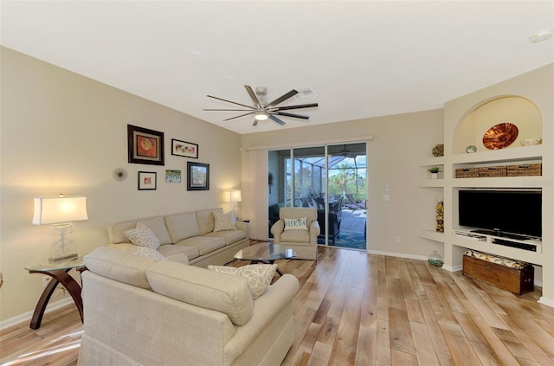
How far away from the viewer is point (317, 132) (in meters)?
5.12

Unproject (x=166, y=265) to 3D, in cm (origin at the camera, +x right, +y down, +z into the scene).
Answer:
(-73, 54, 151)

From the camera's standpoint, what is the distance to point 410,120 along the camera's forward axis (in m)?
4.32

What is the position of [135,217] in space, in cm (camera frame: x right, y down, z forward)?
(-214, 52, 348)

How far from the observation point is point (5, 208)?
2281mm

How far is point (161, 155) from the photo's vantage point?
388 cm

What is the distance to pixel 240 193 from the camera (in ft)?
17.8

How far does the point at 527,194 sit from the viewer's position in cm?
295

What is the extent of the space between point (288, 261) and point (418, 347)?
2368 mm

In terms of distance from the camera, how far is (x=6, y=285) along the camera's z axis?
90.7 inches

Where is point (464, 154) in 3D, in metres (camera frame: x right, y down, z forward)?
(2.84, -0.43, 3.48)

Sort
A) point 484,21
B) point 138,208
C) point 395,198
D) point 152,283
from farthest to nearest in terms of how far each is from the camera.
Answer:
point 395,198 → point 138,208 → point 484,21 → point 152,283

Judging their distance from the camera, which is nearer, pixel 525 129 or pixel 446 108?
pixel 525 129

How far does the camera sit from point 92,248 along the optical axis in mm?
2939

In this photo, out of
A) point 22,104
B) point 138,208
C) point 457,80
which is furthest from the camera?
point 138,208

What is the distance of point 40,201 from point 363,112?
4.72 metres

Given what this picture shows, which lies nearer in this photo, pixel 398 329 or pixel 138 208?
pixel 398 329

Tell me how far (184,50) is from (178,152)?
2215 millimetres

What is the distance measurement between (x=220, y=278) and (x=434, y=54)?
289 cm

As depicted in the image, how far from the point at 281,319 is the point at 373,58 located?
8.70 feet

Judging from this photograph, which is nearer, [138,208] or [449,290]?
[449,290]

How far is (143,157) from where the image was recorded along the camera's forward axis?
359 cm

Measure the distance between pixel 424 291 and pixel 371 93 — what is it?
110 inches
